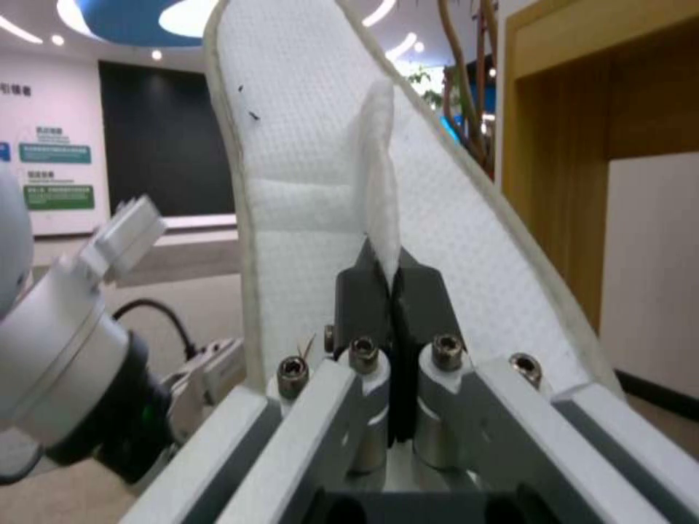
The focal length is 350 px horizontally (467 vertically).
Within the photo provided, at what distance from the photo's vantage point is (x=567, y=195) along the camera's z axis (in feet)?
1.928

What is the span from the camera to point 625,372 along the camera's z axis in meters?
1.156

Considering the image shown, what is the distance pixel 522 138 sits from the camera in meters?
0.549

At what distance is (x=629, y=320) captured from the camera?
1.135 m

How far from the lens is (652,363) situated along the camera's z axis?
1.089 meters

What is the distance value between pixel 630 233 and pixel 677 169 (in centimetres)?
18.1

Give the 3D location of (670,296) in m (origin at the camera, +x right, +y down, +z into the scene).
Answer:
(0.956, 0.075, 1.034)

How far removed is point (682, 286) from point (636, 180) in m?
0.267

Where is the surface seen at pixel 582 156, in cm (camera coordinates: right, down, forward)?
(39.1, -13.5, 58.5)

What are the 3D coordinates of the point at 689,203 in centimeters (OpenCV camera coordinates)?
(95.9, -12.7, 97.9)

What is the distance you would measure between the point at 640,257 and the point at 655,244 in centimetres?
5.0

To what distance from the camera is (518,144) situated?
54.8cm

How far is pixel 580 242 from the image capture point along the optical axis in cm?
60.8

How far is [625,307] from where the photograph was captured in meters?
1.142

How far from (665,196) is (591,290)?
0.665 meters

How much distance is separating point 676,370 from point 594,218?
2.487ft

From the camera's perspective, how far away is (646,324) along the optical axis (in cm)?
109.1
